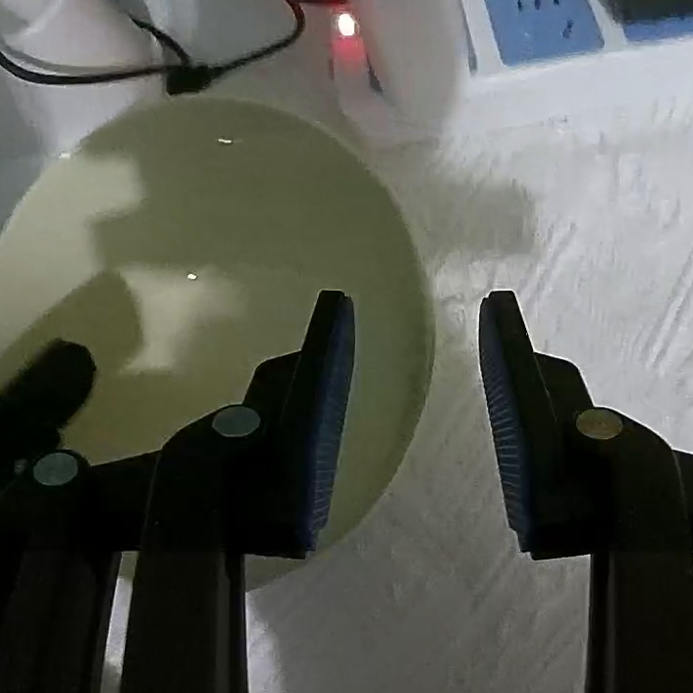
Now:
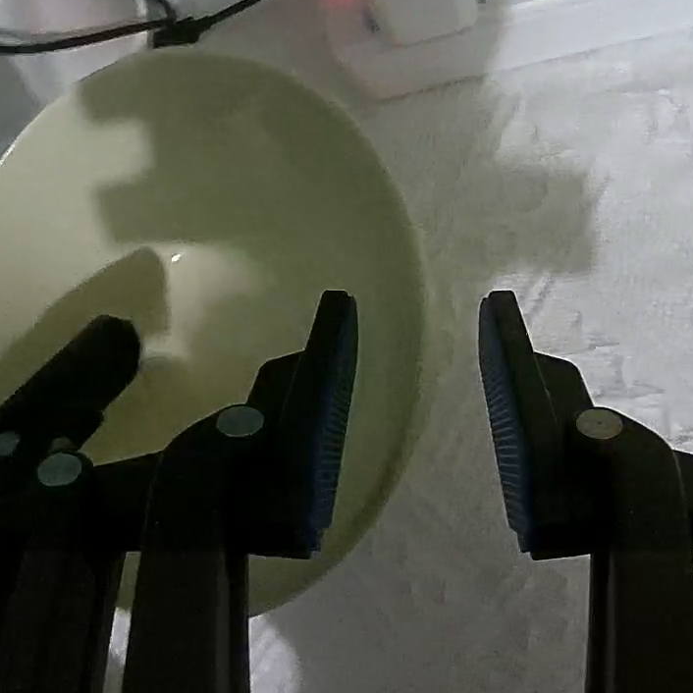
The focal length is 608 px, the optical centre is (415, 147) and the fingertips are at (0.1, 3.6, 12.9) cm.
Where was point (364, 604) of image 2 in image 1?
[353, 604]
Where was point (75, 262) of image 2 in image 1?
[79, 278]
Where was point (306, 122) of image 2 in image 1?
[326, 166]
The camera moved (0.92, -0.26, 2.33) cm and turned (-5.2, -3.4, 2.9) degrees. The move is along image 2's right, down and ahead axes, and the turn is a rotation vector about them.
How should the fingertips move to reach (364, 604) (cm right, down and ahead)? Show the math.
Same point in image 1: (353, 604)
Lens distortion: large, but it mostly cancels out here
Corrected for the turn = (353, 604) rotated by (5.2, 3.4, -2.9) degrees = (412, 523)
Shift in y = 523 - 604 = -81 px
Pixels from centre = 523 - 147 = 376 px
Depth = (focal length * move down - pixels from centre * move ahead) / shift = (608 * (-0.26) - 376 * 2.33) / (-81) = (-158.08 - 876.08) / (-81) = -1034.16 / (-81) = 12.8 cm
Right of the camera: about -1.3 cm
Down from the camera: about 12.2 cm
Offset = (right, down, depth) - fingertips = (-1.3, 12.2, 12.8) - (0.1, 3.6, 12.9) = (-1.4, 8.6, -0.1) cm
Between the fingers? no
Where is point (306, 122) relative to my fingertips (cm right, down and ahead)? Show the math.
Same point in image 1: (326, 166)
Lens distortion: small
Corrected for the turn = (326, 166) rotated by (5.2, 3.4, -2.9) degrees = (362, 114)
Shift in x = 362 - 306 = 56 px
Pixels from centre = 362 - 415 = -53 px
Depth = (focal length * move right - pixels from centre * move ahead) / shift = (608 * 0.92 - (-53) * 2.33) / 56 = (559.36 - (-123.49)) / 56 = 682.85 / 56 = 12.2 cm
Right of the camera = (x - centre x) * depth / focal length = (306 - 415) * 12.2 / 608 = -2.2 cm
Down from the camera = (y - centre y) * depth / focal length = (122 - 147) * 12.2 / 608 = -0.5 cm
Offset = (right, down, depth) - fingertips = (-2.2, -0.5, 12.2) - (0.1, 3.6, 12.9) = (-2.3, -4.1, -0.7) cm
Between the fingers? no
